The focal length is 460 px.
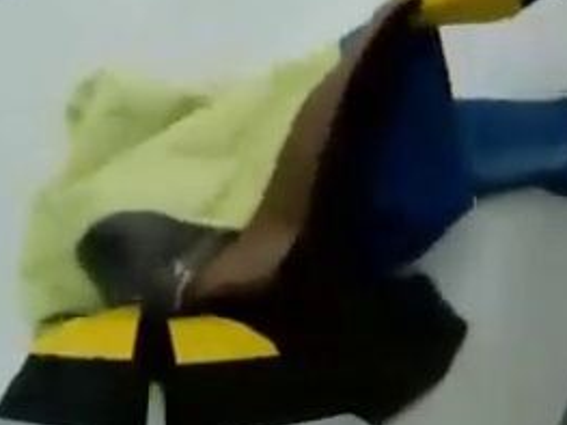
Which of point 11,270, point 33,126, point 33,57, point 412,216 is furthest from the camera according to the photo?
point 33,57

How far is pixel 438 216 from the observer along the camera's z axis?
21.0cm

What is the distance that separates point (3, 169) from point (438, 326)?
278 millimetres

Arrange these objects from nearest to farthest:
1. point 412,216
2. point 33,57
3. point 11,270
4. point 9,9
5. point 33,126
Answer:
point 412,216
point 11,270
point 33,126
point 33,57
point 9,9

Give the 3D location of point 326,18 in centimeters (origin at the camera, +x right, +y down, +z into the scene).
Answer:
(4.0, -14.9, 34.0)

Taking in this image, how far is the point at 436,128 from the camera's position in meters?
0.194

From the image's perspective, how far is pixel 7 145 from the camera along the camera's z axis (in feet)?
0.872

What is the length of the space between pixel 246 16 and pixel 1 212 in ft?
0.772

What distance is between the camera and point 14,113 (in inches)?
11.03

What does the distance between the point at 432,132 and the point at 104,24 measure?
0.277 meters

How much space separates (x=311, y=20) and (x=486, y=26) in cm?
15.8

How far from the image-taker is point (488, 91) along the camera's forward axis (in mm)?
310

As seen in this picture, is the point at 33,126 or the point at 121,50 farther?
the point at 121,50

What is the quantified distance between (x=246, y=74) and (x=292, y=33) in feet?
0.183

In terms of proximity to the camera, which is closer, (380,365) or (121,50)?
(380,365)

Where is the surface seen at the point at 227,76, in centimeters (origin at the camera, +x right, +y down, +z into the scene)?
(-3.7, -9.3, 30.4)

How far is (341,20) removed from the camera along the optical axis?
33.9cm

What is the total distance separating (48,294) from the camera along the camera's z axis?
20.4 cm

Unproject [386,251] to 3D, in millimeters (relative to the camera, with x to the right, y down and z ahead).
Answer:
(49, 19, 210)

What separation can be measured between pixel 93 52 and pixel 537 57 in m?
0.369

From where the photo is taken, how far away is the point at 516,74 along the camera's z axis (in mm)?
320

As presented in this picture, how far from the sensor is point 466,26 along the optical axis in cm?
34.5

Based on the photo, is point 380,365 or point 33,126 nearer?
point 380,365
